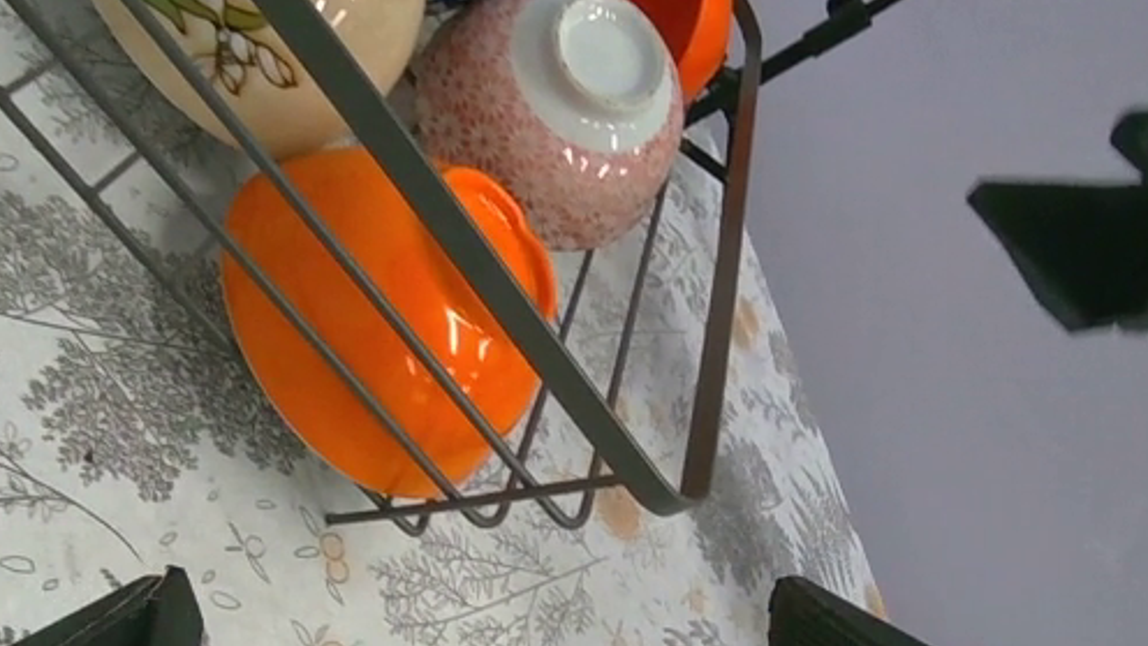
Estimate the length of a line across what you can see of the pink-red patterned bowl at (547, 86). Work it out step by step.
Real size ≈ 10.3 cm
Edges: (456, 19), (664, 182)
Size in the image = √((664 − 456)² + (182 − 19)²) = 264 px
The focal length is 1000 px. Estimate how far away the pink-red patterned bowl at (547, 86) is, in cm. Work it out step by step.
Distance = focal length × real size / size in the image = 1000 × 10.3 / 264 = 39.0 cm
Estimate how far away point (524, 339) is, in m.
0.23
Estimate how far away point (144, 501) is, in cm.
26.7
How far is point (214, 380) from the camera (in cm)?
30.0
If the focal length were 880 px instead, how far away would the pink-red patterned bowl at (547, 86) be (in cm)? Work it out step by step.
Distance = focal length × real size / size in the image = 880 × 10.3 / 264 = 34.3 cm
